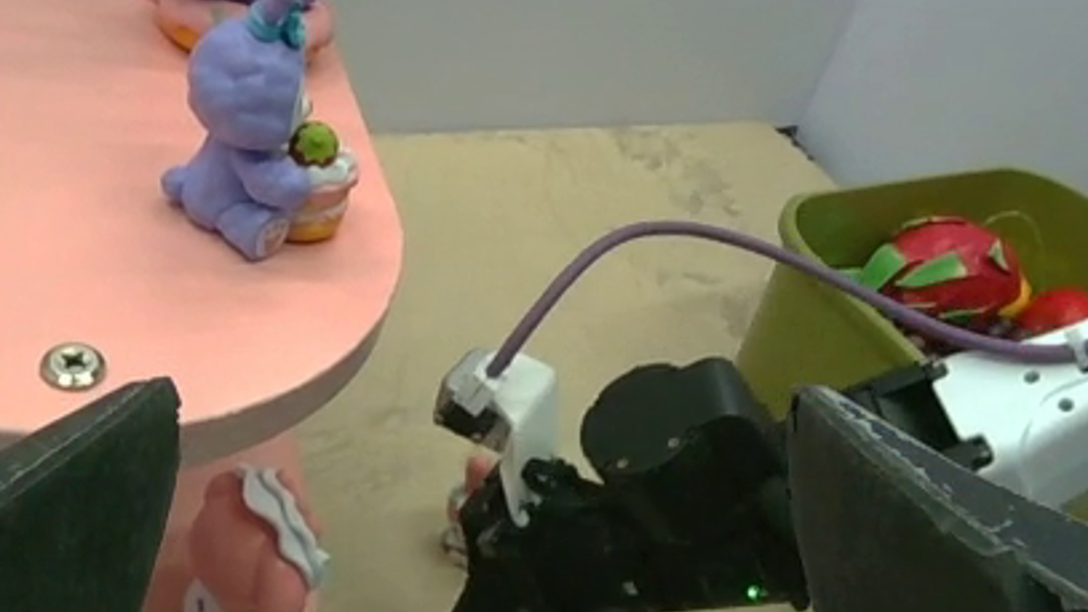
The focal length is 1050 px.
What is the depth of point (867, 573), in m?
0.11
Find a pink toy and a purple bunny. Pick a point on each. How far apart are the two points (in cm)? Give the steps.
Pink toy: at (260, 562), depth ≈ 32.9 cm
Purple bunny: at (241, 188), depth ≈ 26.4 cm
Difference across the image ≈ 11.7 cm
Depth difference = 32.9 − 26.4 = 6.5 cm
Distance = √(difference across the image² + depth difference²) = √(11.7² + 6.5²) = 13.4 cm
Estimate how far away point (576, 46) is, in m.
1.07
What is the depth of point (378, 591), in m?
0.61
